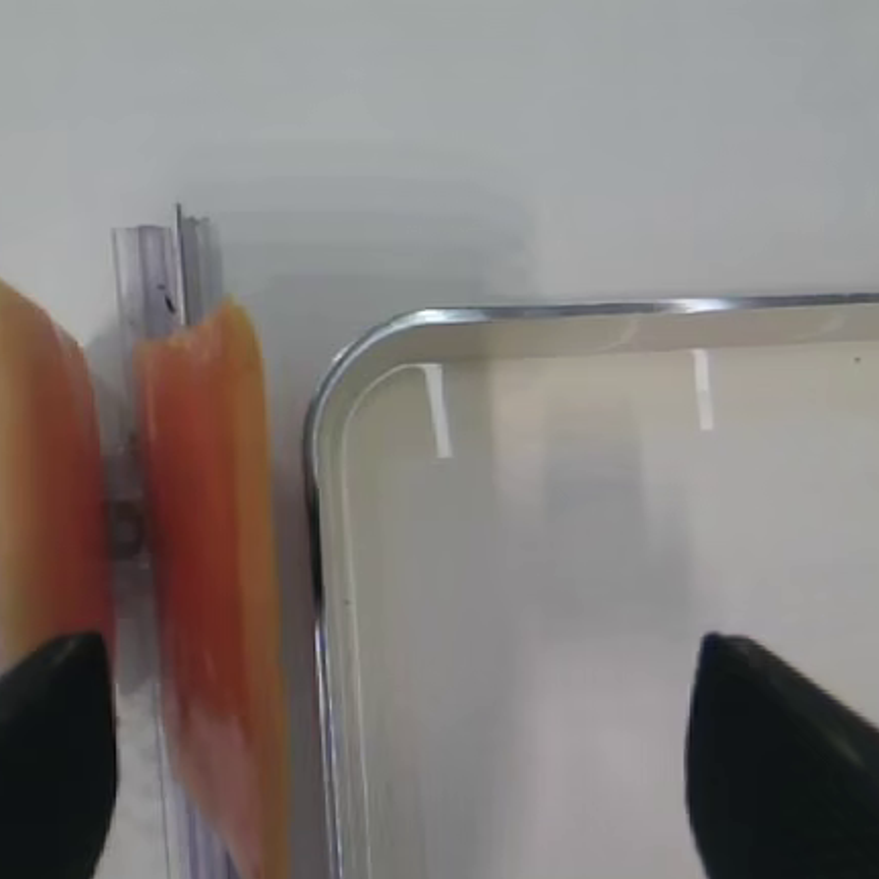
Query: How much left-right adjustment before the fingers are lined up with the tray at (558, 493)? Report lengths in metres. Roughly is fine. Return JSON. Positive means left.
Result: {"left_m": -0.04}
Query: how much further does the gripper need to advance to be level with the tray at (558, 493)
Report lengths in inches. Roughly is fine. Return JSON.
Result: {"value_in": 5}
